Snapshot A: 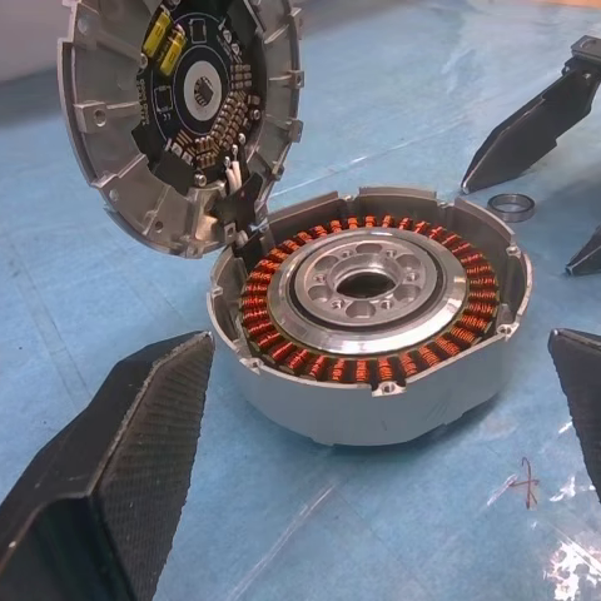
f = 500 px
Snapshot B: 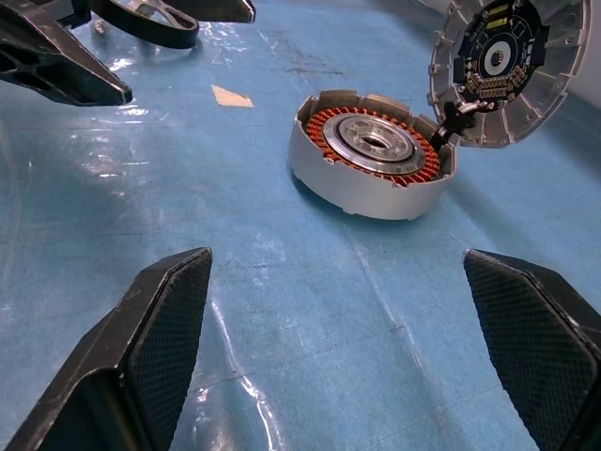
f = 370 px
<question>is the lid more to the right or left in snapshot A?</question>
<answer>left</answer>
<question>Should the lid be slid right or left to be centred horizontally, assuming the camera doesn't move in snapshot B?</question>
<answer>left</answer>
